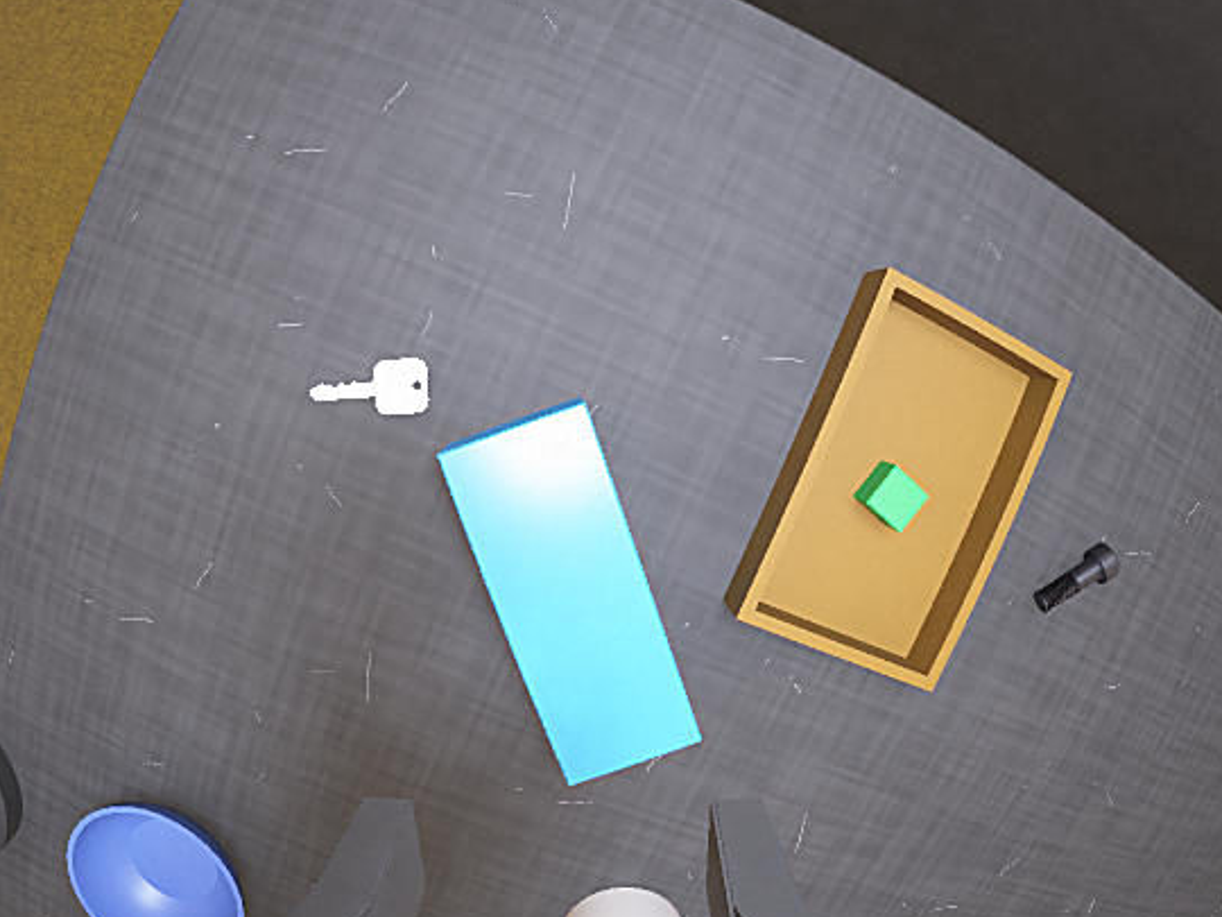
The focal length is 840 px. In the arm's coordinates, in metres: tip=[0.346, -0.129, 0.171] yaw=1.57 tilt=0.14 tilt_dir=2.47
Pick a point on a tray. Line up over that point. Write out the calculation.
Tray: at (944, 435)
Where the gripper would land: (549, 578)
Error right in the picture ≈ 0.173 m
Error up in the picture ≈ 0.047 m
Picture right, in the arm's axes = (cos(yaw), sin(yaw)) = (cos(1.57), sin(1.57)) = (0.001, 1.000)
Picture up, in the arm's axes = (-sin(yaw), cos(yaw)) = (-1.000, 0.001)
Move = error right * picture right + error up * picture up = 0.173 * (0.001, 1.000) + 0.047 * (-1.000, 0.001) = (-0.047, 0.173) m
New position = tip + move = (0.346, -0.129) + (-0.047, 0.173) = (0.299, 0.044) m
Length of the move = sqrt((-0.047)^2 + 0.173^2) = 0.179 m
Already lined up (within 0.02 m)? 0.179 >= 0.02, so no
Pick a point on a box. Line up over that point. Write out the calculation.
Box: at (571, 589)
Where the gripper would land: (549, 578)
Error right in the picture ≈ 0.008 m
Error up in the picture ≈ -0.004 m
Picture right, in the arm's axes = (cos(yaw), sin(yaw)) = (cos(1.57), sin(1.57)) = (0.001, 1.000)
Picture up, in the arm's axes = (-sin(yaw), cos(yaw)) = (-1.000, 0.001)
Move = error right * picture right + error up * picture up = 0.008 * (0.001, 1.000) + (-0.004) * (-1.000, 0.001) = (0.004, 0.008) m
New position = tip + move = (0.346, -0.129) + (0.004, 0.008) = (0.350, -0.121) m
Length of the move = sqrt(0.004^2 + 0.008^2) = 0.009 m
Already lined up (within 0.02 m)? 0.009 < 0.02, so yes
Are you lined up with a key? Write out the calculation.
Key: at (385, 388)
Where the gripper would land: (549, 578)
Error right in the picture ≈ -0.064 m
Error up in the picture ≈ 0.069 m
Picture right, in the arm's axes = (cos(yaw), sin(yaw)) = (cos(1.57), sin(1.57)) = (0.001, 1.000)
Picture up, in the arm's axes = (-sin(yaw), cos(yaw)) = (-1.000, 0.001)
Move = error right * picture right + error up * picture up = -0.064 * (0.001, 1.000) + 0.069 * (-1.000, 0.001) = (-0.069, -0.064) m
New position = tip + move = (0.346, -0.129) + (-0.069, -0.064) = (0.277, -0.193) m
Length of the move = sqrt((-0.069)^2 + (-0.064)^2) = 0.094 m
Lined up (within 0.02 m)? 0.094 >= 0.02, so no
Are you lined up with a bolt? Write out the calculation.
Bolt: at (1078, 576)
Where the gripper would land: (549, 578)
Error right in the picture ≈ 0.247 m
Error up in the picture ≈ -0.018 m
Picture right, in the arm's axes = (cos(yaw), sin(yaw)) = (cos(1.57), sin(1.57)) = (0.001, 1.000)
Picture up, in the arm's axes = (-sin(yaw), cos(yaw)) = (-1.000, 0.001)
Move = error right * picture right + error up * picture up = 0.247 * (0.001, 1.000) + (-0.018) * (-1.000, 0.001) = (0.018, 0.247) m
New position = tip + move = (0.346, -0.129) + (0.018, 0.247) = (0.364, 0.118) m
Length of the move = sqrt(0.018^2 + 0.247^2) = 0.248 m
Lined up (within 0.02 m)? 0.248 >= 0.02, so no
